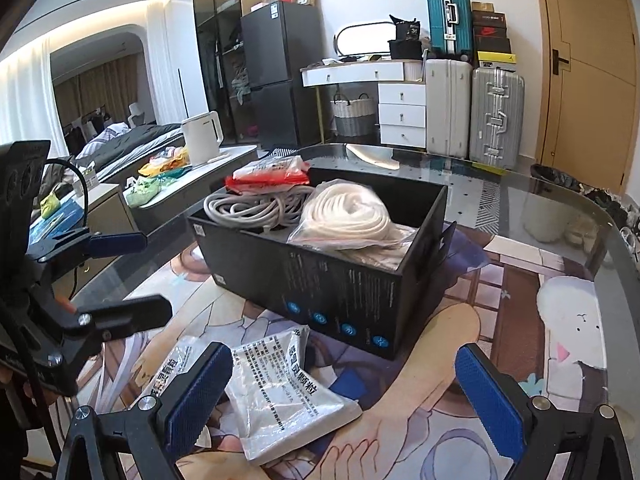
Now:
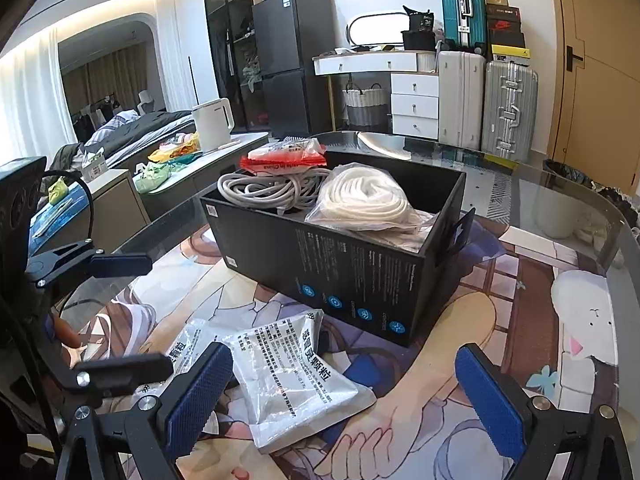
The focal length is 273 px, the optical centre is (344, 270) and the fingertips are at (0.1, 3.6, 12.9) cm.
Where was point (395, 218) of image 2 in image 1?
[376, 235]
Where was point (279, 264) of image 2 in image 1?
[265, 282]
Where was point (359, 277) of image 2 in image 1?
[341, 294]
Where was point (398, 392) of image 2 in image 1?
[384, 404]
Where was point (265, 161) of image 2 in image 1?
[250, 180]
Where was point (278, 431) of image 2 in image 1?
[268, 444]
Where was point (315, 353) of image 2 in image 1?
[301, 368]
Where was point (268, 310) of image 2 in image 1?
[256, 327]
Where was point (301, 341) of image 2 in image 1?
[288, 357]
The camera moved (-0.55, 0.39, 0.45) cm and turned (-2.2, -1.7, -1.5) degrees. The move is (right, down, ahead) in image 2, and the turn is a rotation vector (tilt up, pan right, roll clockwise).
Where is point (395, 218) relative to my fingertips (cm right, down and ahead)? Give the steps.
Same point in image 1: (376, 235)
Lens distortion: small
With the camera's turn undone = (376, 235) rotated by (2.2, 1.7, 1.5) degrees = (386, 225)
Parallax in x = 386 − 395 = -9 px, too small to triangulate
Depth ≈ 16.2 cm
Right of the camera = (x − centre x) × depth ÷ focal length = (395 − 344) × 16.2 ÷ 273 = 3.0 cm
Down from the camera = (y − centre y) × depth ÷ focal length = (218 − 270) × 16.2 ÷ 273 = -3.1 cm
From the fingertips = (right, down, depth) − fingertips = (3.0, -3.1, 16.2) − (0.1, 3.6, 12.9) = (2.9, -6.7, 3.3) cm
Would closing now pinch that exact spot? no
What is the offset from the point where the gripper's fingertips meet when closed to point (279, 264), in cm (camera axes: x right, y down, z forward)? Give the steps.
Same point in image 1: (265, 282)
Lens distortion: small
With the camera's turn undone = (265, 282) rotated by (2.2, 1.7, 1.5) degrees = (274, 270)
Parallax in y = 270 − 264 = 6 px, too small to triangulate
Depth ≈ 18.1 cm
Right of the camera = (x − centre x) × depth ÷ focal length = (279 − 344) × 18.1 ÷ 273 = -4.3 cm
Down from the camera = (y − centre y) × depth ÷ focal length = (264 − 270) × 18.1 ÷ 273 = -0.4 cm
From the fingertips = (right, down, depth) − fingertips = (-4.3, -0.4, 18.1) − (0.1, 3.6, 12.9) = (-4.4, -4.0, 5.2) cm
Would closing now pinch that exact spot? no
